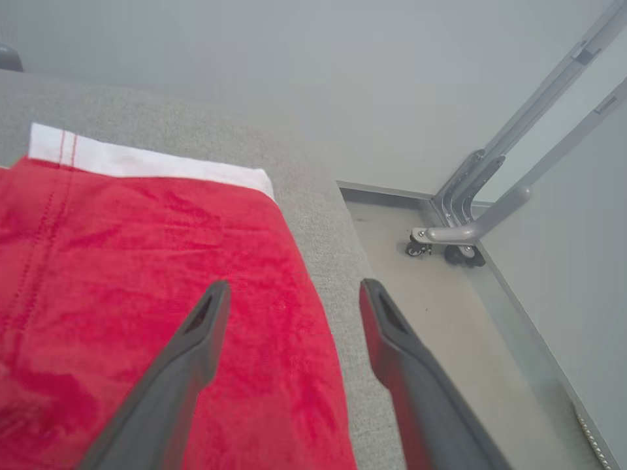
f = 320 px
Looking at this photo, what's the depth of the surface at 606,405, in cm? 49.5 cm
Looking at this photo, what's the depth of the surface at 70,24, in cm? 44.0 cm
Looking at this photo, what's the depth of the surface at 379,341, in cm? 8.4 cm
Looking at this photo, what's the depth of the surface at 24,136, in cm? 18.6 cm
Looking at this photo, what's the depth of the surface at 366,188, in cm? 82.2 cm
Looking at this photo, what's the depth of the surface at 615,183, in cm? 52.9 cm
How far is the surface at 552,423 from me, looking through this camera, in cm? 62.8 cm
